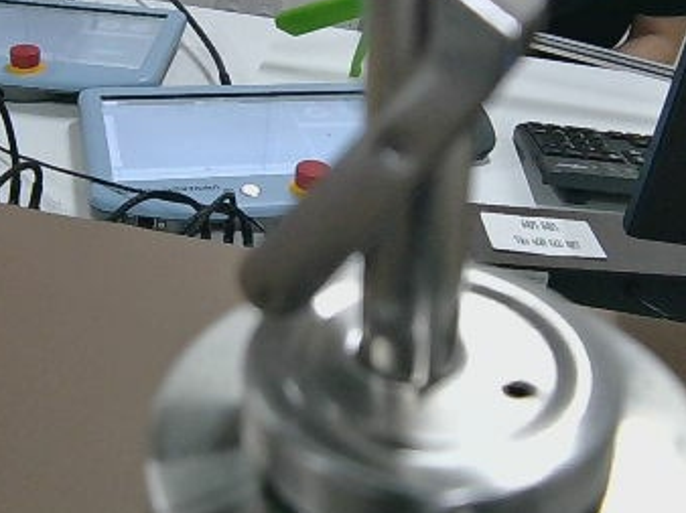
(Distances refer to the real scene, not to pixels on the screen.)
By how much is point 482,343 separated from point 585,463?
0.099 feet

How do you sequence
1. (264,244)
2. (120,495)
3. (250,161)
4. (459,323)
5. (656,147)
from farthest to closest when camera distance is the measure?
1. (250,161)
2. (656,147)
3. (120,495)
4. (459,323)
5. (264,244)

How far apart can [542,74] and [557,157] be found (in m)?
0.29

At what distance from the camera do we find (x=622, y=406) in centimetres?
17.9

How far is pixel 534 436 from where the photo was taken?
0.16 m

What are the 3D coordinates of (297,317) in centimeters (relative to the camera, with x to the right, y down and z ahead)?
(-0.9, 1.1, 17.9)

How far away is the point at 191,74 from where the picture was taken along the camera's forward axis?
1.00 metres

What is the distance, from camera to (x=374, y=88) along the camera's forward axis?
0.490ft

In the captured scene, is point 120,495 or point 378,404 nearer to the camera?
point 378,404

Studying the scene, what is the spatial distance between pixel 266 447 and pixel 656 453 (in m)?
0.07

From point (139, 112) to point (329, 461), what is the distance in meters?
0.72

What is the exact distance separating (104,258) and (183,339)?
0.08m

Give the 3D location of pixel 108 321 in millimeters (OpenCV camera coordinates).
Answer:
(-117, 32, 470)

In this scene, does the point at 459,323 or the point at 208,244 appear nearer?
the point at 459,323

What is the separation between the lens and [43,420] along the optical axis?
409 mm

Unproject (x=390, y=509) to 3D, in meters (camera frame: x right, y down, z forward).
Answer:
(0.007, 0.040, 0.155)

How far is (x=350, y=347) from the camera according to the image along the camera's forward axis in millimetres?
178

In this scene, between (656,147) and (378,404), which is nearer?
(378,404)

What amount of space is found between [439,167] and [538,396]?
0.05 m

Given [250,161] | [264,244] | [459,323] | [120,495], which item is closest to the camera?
[264,244]

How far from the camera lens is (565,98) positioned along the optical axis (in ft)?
3.50

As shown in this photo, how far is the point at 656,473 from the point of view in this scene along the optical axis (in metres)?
0.18

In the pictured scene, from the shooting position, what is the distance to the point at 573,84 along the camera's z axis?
43.83 inches
